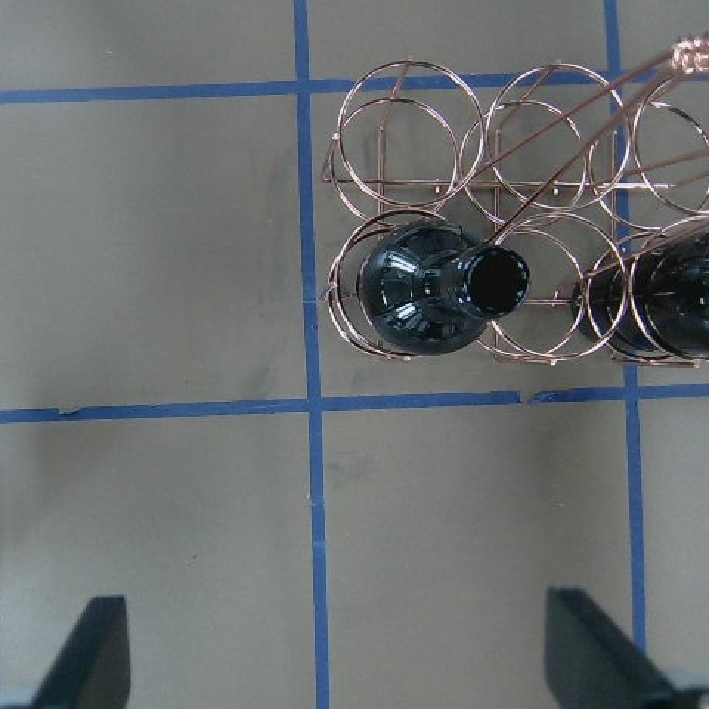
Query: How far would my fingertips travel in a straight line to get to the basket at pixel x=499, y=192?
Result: Approximately 42.4 centimeters.
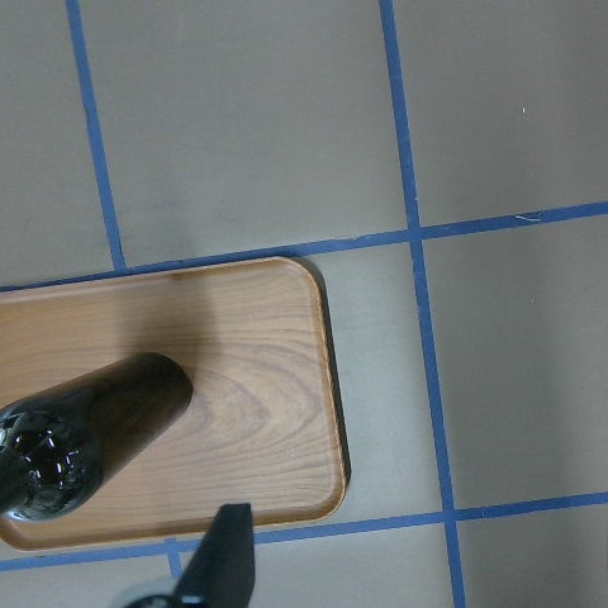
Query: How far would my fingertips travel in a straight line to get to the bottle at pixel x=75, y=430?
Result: Approximately 24.9 centimeters.
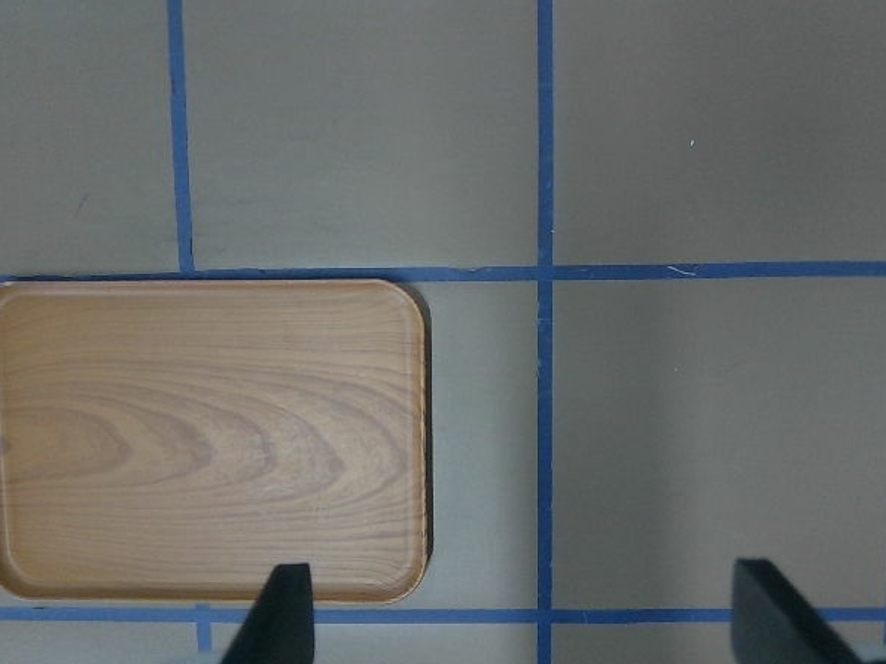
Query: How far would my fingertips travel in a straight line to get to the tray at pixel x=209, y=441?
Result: Approximately 37.3 centimeters.
